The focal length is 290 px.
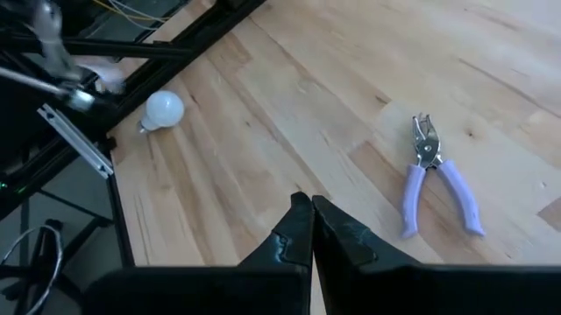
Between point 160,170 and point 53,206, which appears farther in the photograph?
point 53,206

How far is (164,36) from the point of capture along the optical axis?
62.1 cm

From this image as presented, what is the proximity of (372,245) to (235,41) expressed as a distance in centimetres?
52.1

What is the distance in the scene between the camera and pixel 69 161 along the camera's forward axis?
22.01 inches

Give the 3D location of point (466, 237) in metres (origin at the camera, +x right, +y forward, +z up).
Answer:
(0.167, 0.258, -0.072)

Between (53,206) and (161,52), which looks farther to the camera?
(53,206)

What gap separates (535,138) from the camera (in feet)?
0.886

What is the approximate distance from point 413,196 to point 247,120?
0.824 feet

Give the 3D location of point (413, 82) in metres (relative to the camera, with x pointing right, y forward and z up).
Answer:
(0.157, 0.345, 0.094)

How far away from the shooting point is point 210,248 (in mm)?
354

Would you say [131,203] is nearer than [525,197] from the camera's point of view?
No

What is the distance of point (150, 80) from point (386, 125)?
0.443 m

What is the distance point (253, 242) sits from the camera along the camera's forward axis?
0.336m

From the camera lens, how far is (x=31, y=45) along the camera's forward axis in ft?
1.302

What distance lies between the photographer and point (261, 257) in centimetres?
6.1

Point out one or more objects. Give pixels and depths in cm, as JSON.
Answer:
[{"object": "lightbulb", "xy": [161, 111], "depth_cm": 45.0}]

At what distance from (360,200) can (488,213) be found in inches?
4.60

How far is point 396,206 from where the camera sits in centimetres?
29.3
